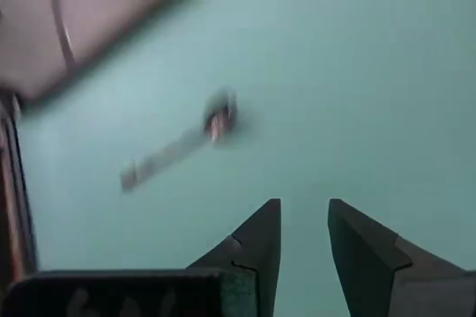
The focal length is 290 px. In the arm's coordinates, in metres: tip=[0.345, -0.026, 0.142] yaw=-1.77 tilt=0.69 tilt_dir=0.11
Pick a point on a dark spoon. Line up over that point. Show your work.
Dark spoon: pixel (184, 145)
Going straight down, the gripper lands at: (335, 233)
Error right in the image ≈ -0.166 m
Error up in the image ≈ 0.102 m
Image right, in the arm's axes = (cos(yaw), sin(yaw)) = (cos(-1.77), sin(-1.77)) = (-0.198, -0.980)
Image up, in the arm's axes = (-sin(yaw), cos(yaw)) = (0.980, -0.198)
Move = error right · image right + error up · image up = -0.166 · (-0.198, -0.980) + 0.102 · (0.980, -0.198) = (0.133, 0.142) m
New position = tip + move = (0.345, -0.026) + (0.133, 0.142) = (0.478, 0.116) m
Distance to move = √(0.133² + 0.142²) = 0.195 m
Lined up to begin with (within 0.02 m)? 0.195 ≥ 0.02, so no
